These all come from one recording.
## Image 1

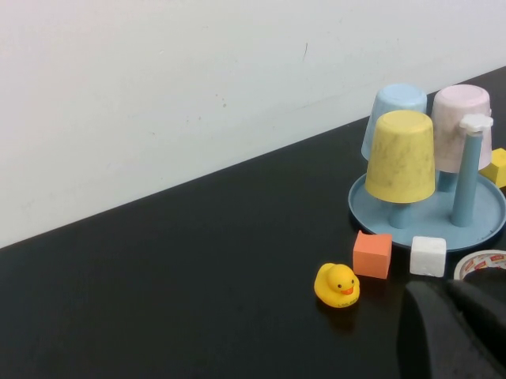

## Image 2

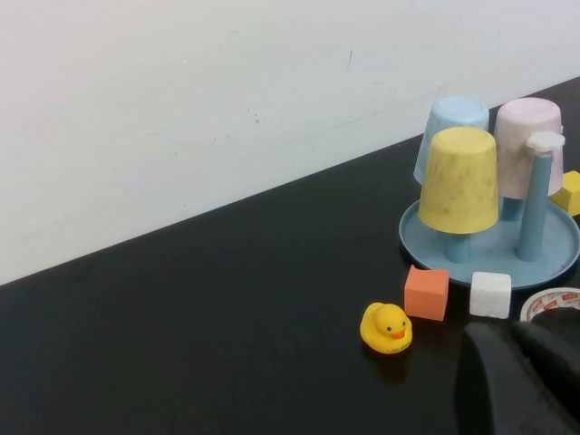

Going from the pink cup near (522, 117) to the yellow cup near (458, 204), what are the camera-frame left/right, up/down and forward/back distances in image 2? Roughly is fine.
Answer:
7 cm to the left, then 9 cm down, then 2 cm back.
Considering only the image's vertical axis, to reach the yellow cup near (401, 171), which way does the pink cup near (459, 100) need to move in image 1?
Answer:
Down.
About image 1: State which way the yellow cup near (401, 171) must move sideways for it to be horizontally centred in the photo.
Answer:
Left.
